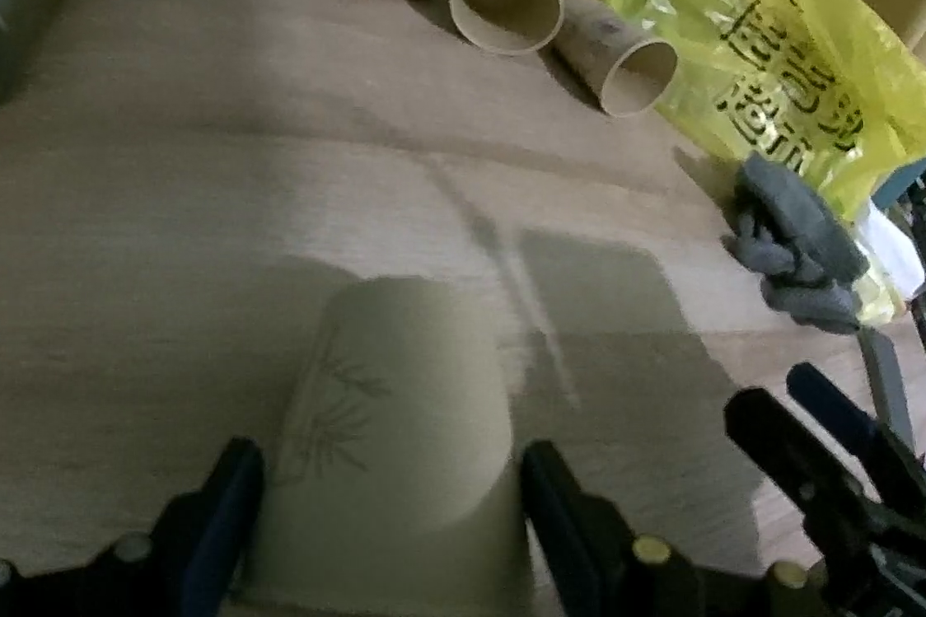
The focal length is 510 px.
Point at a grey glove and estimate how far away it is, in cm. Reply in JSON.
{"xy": [790, 239], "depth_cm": 26.7}
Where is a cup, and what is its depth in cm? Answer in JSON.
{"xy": [391, 511], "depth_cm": 8.9}
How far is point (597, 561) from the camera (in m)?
0.072
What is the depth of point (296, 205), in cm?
19.2
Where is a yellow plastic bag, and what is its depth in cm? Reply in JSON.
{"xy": [771, 49], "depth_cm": 28.1}
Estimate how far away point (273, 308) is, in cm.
16.9
